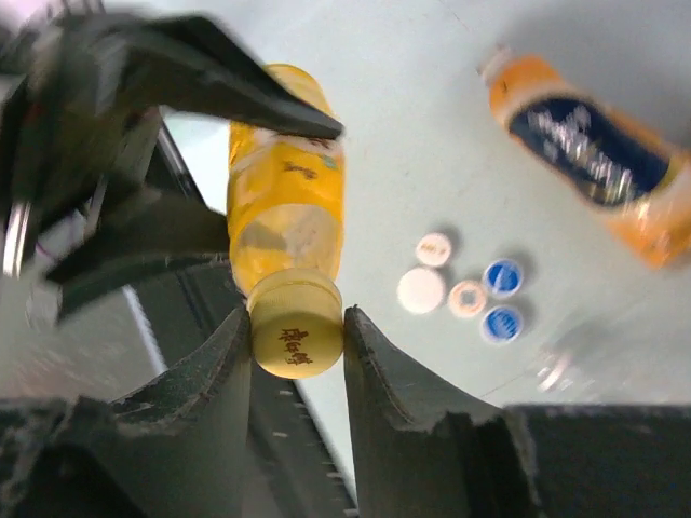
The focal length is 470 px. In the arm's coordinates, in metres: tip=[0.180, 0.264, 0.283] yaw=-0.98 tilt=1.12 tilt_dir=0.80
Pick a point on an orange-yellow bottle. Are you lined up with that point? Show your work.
Orange-yellow bottle: pixel (661, 196)
Spot straight below the gripper: (298, 315)
Offset right in the image ≈ 0.160 m
Offset up in the image ≈ 0.084 m
Image right, in the arm's axes = (cos(yaw), sin(yaw)) = (cos(-0.98), sin(-0.98)) = (0.557, -0.830)
Image up, in the arm's axes = (-sin(yaw), cos(yaw)) = (0.830, 0.557)
Move = offset right × image right + offset up × image up = 0.160 × (0.557, -0.830) + 0.084 × (0.830, 0.557) = (0.159, -0.086) m
New position = tip + move = (0.180, 0.264) + (0.159, -0.086) = (0.339, 0.178) m
Distance to move = √(0.159² + (-0.086)²) = 0.181 m
Lined up (within 0.02 m)? 0.181 ≥ 0.02, so no
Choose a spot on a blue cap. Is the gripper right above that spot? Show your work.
Blue cap: pixel (501, 280)
Spot straight below the gripper: (298, 315)
Offset right in the image ≈ 0.058 m
Offset up in the image ≈ 0.042 m
Image right, in the arm's axes = (cos(yaw), sin(yaw)) = (cos(-0.98), sin(-0.98)) = (0.557, -0.830)
Image up, in the arm's axes = (-sin(yaw), cos(yaw)) = (0.830, 0.557)
Move = offset right × image right + offset up × image up = 0.058 × (0.557, -0.830) + 0.042 × (0.830, 0.557) = (0.067, -0.025) m
New position = tip + move = (0.180, 0.264) + (0.067, -0.025) = (0.247, 0.239) m
Distance to move = √(0.067² + (-0.025)²) = 0.072 m
Lined up (within 0.02 m)? 0.072 ≥ 0.02, so no
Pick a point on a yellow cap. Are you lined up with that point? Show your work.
Yellow cap: pixel (295, 297)
Spot straight below the gripper: (298, 315)
Offset right in the image ≈ 0.006 m
Offset up in the image ≈ 0.005 m
Image right, in the arm's axes = (cos(yaw), sin(yaw)) = (cos(-0.98), sin(-0.98)) = (0.557, -0.830)
Image up, in the arm's axes = (-sin(yaw), cos(yaw)) = (0.830, 0.557)
Move = offset right × image right + offset up × image up = 0.006 × (0.557, -0.830) + 0.005 × (0.830, 0.557) = (0.007, -0.002) m
New position = tip + move = (0.180, 0.264) + (0.007, -0.002) = (0.187, 0.262) m
Distance to move = √(0.007² + (-0.002)²) = 0.007 m
Lined up (within 0.02 m)? 0.007 < 0.02, so yes
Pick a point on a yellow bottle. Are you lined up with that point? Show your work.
Yellow bottle: pixel (285, 191)
Spot straight below the gripper: (298, 315)
Offset right in the image ≈ -0.010 m
Offset up in the image ≈ 0.046 m
Image right, in the arm's axes = (cos(yaw), sin(yaw)) = (cos(-0.98), sin(-0.98)) = (0.557, -0.830)
Image up, in the arm's axes = (-sin(yaw), cos(yaw)) = (0.830, 0.557)
Move = offset right × image right + offset up × image up = -0.010 × (0.557, -0.830) + 0.046 × (0.830, 0.557) = (0.033, 0.034) m
New position = tip + move = (0.180, 0.264) + (0.033, 0.034) = (0.213, 0.298) m
Distance to move = √(0.033² + 0.034²) = 0.047 m
Lined up (within 0.02 m)? 0.047 ≥ 0.02, so no
